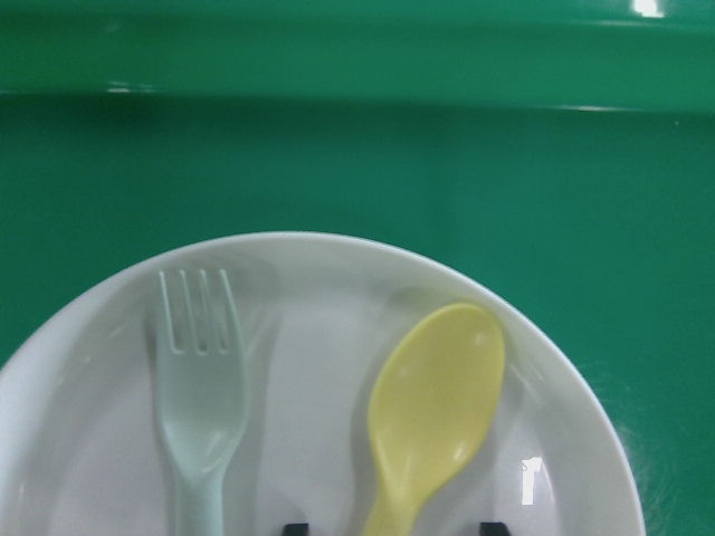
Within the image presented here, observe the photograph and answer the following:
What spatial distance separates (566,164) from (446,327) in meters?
0.061

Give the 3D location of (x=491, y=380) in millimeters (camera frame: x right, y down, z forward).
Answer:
(37, 31, 145)

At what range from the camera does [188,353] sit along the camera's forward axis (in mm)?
145

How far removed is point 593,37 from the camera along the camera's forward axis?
129mm

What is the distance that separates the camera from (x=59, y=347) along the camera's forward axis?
0.449ft

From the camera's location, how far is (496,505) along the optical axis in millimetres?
151

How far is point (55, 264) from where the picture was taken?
152 millimetres

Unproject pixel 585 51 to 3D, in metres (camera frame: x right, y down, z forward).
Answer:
(0.059, -0.056, 0.133)

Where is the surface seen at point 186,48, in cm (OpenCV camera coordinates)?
(-4.4, -5.7, 13.3)

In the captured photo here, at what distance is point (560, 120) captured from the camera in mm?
153

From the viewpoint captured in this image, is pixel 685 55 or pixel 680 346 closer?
pixel 685 55

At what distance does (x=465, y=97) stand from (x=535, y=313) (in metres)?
0.067

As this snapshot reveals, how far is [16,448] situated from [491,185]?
0.498 feet

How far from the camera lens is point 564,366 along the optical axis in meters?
0.136

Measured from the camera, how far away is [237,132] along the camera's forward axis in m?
0.151

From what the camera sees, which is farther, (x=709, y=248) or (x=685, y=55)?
(x=709, y=248)

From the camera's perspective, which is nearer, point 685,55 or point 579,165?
point 685,55

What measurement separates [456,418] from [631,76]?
4.16 inches

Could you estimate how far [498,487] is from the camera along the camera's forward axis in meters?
0.151

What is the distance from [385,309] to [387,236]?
0.074 ft

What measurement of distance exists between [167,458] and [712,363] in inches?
6.45
